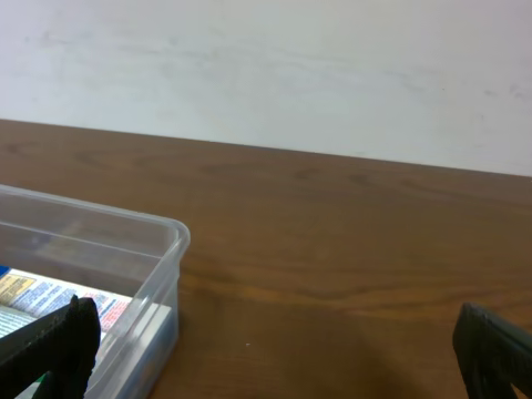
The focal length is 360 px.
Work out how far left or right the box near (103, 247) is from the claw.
Left: 0.132 meters
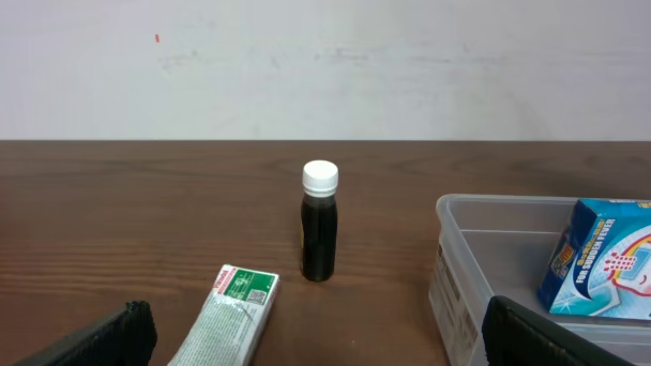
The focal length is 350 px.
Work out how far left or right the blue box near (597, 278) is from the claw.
Right: 0.232 meters
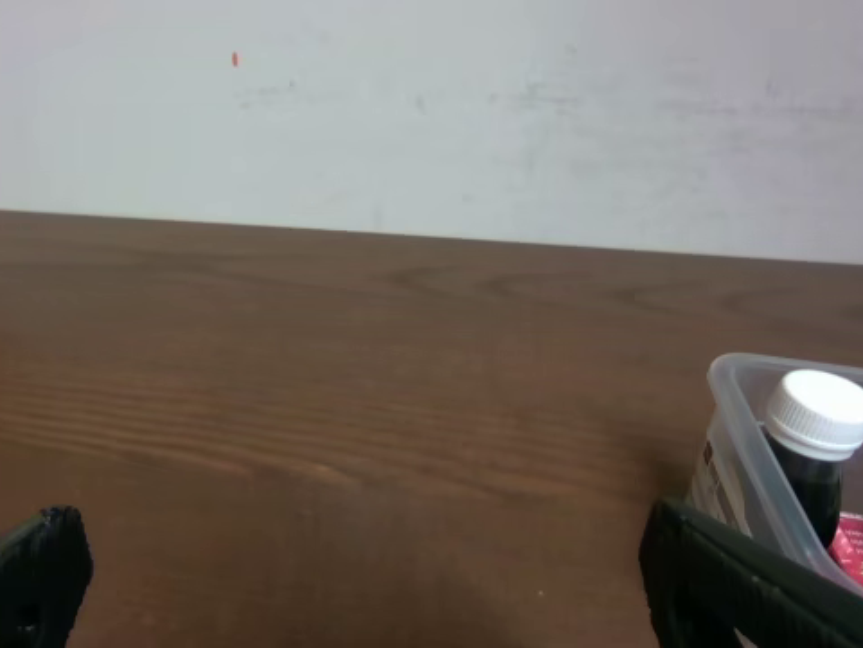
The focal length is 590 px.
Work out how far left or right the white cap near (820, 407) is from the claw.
Right: 0.174 meters
